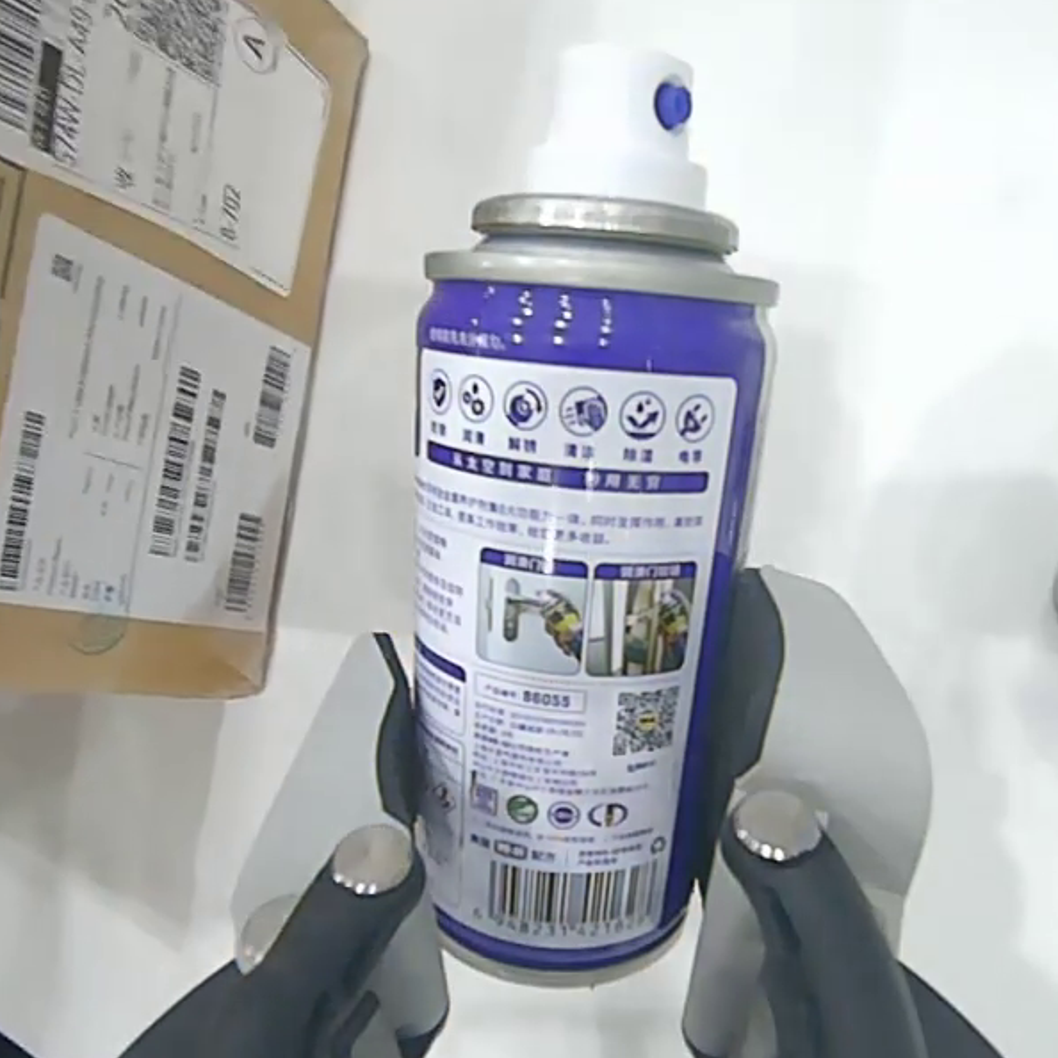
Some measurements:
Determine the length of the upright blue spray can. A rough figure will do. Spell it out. Eleven centimetres.
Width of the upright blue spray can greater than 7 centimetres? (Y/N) N.
